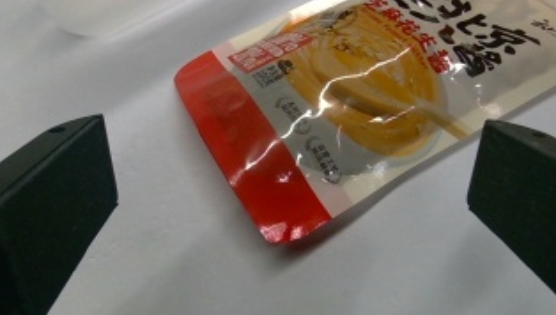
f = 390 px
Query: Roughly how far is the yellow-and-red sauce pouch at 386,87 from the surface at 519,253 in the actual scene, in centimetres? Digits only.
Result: 7.1
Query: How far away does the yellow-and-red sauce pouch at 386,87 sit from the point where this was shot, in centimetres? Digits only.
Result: 13.6
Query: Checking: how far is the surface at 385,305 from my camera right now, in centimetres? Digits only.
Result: 11.9
